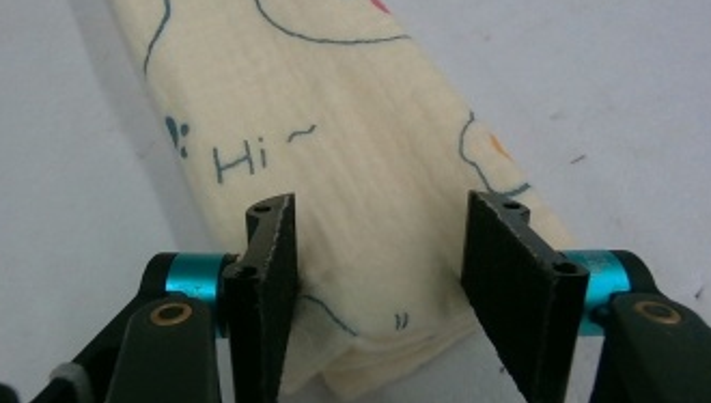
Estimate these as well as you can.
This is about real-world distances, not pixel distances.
distance pixel (572, 283) to pixel (110, 240): 4 inches.
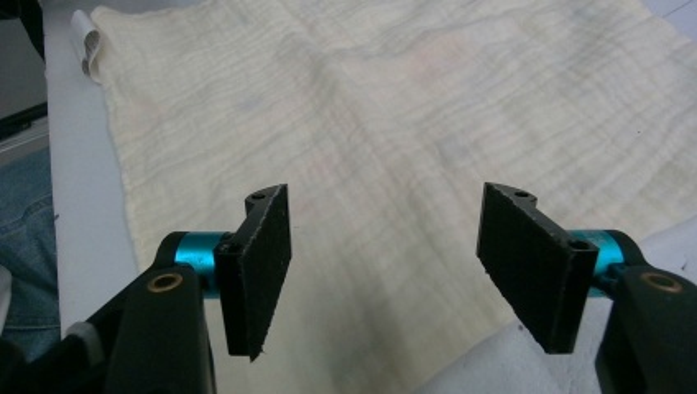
distance pixel (490, 122) to pixel (300, 119): 4 inches.
